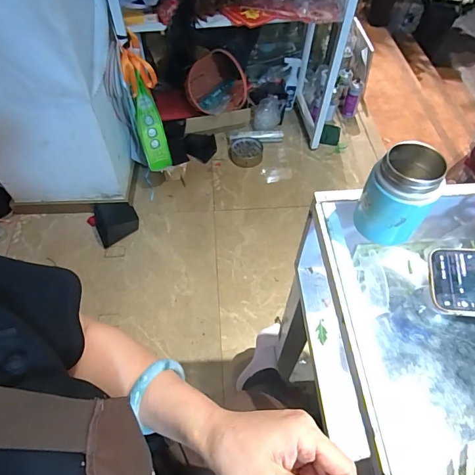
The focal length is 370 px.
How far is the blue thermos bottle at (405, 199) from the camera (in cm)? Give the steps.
Opposite edges: (431, 146), (367, 240)
Actual size ≈ 12.5 cm
Size in the image = √((431 − 367)² + (240 − 146)²) = 114 px
Depth = focal length × actual size ÷ size in the image = 370 × 12.5 ÷ 114 = 40.6 cm
